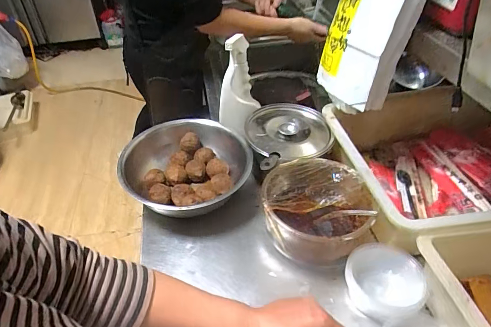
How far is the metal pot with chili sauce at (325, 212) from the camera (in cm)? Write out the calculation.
Opposite edges: (263, 212), (377, 212)
Physical span: about 19.5 cm
Span in pixels = 377 - 263 = 114 px
Focal length: about 340 px
Distance = focal length * physical span / span in pixels = 340 * 19.5 / 114 = 58.2 cm
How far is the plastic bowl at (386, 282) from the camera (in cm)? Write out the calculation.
Opposite edges: (345, 282), (426, 283)
Physical span: about 12.0 cm
Span in pixels = sqrt((426 - 345)^2 + (283 - 282)^2) = 81 px
Distance = focal length * physical span / span in pixels = 340 * 12.0 / 81 = 50.4 cm
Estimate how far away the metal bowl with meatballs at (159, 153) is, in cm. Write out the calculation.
Opposite edges: (117, 168), (252, 168)
Physical span: about 28.4 cm
Span in pixels = 252 - 117 = 135 px
Distance = focal length * physical span / span in pixels = 340 * 28.4 / 135 = 71.5 cm
